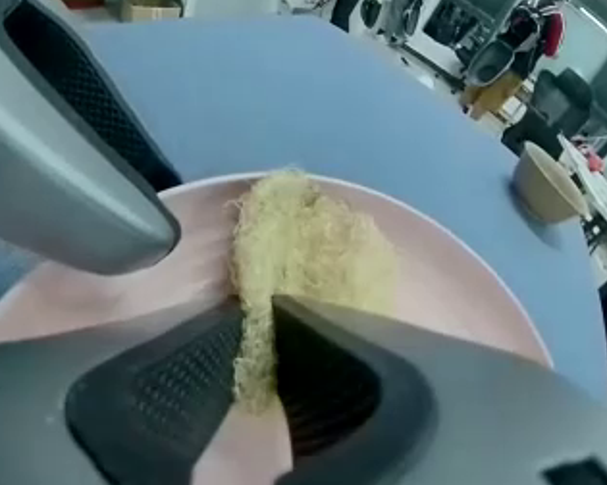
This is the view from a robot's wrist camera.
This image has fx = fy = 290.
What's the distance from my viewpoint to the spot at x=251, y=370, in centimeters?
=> 11.3 centimeters
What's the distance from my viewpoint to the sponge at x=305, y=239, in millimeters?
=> 125 millimeters
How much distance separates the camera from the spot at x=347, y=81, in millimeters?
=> 305 millimeters
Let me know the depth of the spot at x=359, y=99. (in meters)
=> 0.291 meters
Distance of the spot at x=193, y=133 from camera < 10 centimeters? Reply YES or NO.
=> NO
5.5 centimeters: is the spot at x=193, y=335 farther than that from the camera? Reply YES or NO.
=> YES
